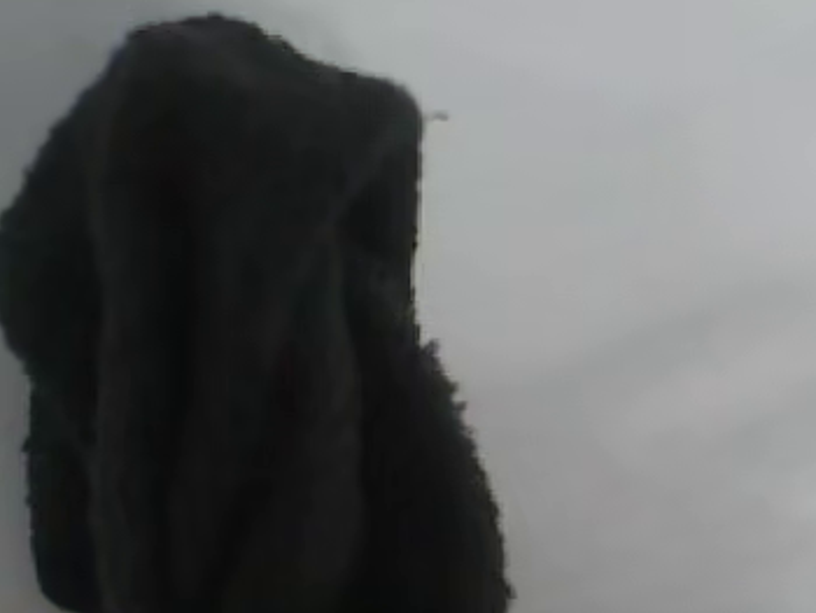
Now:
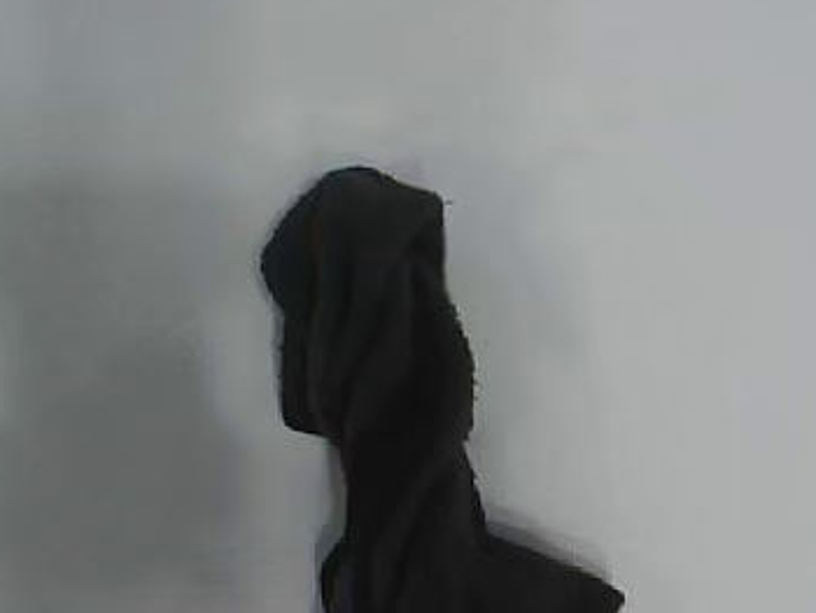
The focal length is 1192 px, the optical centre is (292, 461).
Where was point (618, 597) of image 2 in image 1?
out of view
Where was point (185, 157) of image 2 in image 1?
out of view
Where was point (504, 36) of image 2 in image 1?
out of view
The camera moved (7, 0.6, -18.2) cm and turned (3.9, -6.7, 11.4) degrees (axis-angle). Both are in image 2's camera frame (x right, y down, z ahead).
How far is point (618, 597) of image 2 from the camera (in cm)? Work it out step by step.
Match in image 1: out of view, so can't triangulate
Depth by eye ~ 26.4 cm
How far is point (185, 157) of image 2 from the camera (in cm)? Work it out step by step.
Match in image 1: out of view, so can't triangulate
Depth by eye ~ 31.0 cm
